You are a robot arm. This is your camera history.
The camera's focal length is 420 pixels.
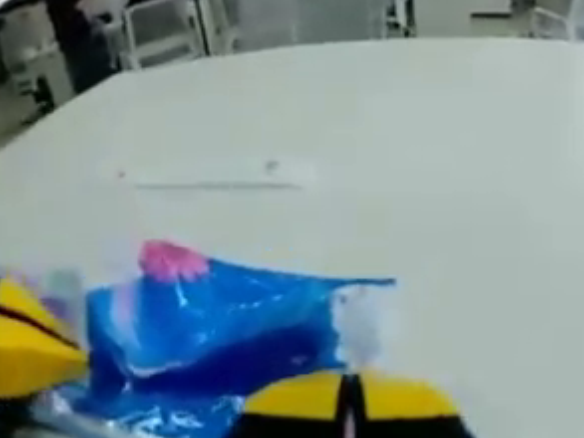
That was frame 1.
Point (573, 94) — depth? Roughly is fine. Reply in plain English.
Around 464 mm.

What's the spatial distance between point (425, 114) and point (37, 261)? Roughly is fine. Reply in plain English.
Roughly 468 mm.

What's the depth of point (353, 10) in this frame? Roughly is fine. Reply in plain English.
Looks like 1123 mm.

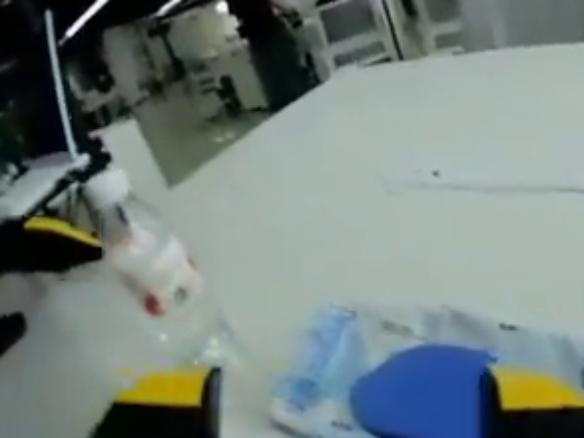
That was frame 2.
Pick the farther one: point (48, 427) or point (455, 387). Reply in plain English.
Point (48, 427) is further.

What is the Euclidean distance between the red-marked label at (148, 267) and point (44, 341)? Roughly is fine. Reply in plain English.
About 324 mm apart.

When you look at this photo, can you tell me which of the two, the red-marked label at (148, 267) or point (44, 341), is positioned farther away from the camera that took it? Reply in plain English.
Point (44, 341).

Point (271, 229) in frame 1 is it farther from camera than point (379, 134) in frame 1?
no

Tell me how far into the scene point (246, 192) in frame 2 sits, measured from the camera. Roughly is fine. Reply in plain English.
About 638 mm from the camera.

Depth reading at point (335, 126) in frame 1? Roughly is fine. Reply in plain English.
It's 490 mm away.

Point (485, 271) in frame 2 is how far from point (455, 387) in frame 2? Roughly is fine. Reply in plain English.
About 119 mm, straight-line.

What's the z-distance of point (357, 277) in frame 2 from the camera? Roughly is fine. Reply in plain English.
The depth is 375 mm.

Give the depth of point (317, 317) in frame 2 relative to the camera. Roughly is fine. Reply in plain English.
314 mm or so.

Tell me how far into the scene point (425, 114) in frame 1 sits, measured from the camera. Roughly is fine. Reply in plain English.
I'd say 475 mm.

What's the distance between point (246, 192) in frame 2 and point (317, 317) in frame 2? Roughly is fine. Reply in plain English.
About 356 mm apart.

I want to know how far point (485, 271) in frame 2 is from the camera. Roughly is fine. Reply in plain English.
I'd say 313 mm.

